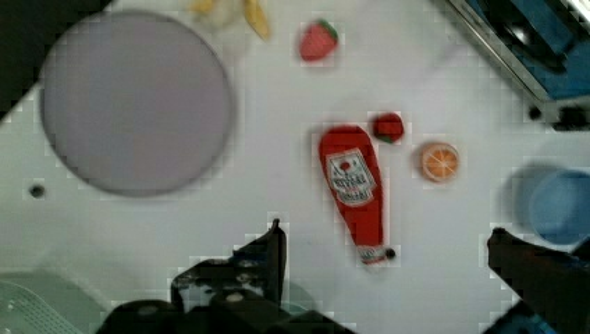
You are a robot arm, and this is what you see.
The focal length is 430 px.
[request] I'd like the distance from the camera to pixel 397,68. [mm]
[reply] 579 mm
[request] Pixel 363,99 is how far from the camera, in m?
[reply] 0.577 m
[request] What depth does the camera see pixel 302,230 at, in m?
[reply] 0.565 m
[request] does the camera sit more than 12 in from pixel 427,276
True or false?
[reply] True
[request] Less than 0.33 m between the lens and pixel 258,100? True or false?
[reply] False
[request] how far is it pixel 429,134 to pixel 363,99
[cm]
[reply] 9.9 cm
